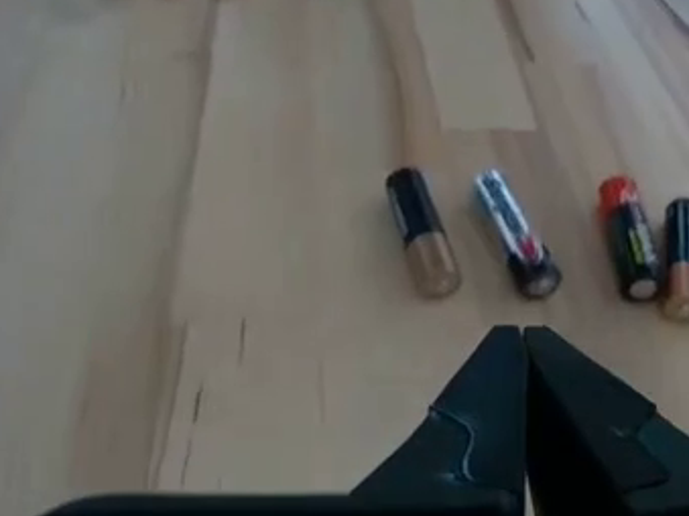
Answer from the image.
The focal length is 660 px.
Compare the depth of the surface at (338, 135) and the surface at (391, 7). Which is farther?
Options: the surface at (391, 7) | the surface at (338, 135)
the surface at (391, 7)

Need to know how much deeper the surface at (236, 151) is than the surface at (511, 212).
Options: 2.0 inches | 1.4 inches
1.4 inches

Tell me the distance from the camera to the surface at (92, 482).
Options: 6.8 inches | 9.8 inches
6.8 inches

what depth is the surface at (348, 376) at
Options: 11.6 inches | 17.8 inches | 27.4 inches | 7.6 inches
7.6 inches

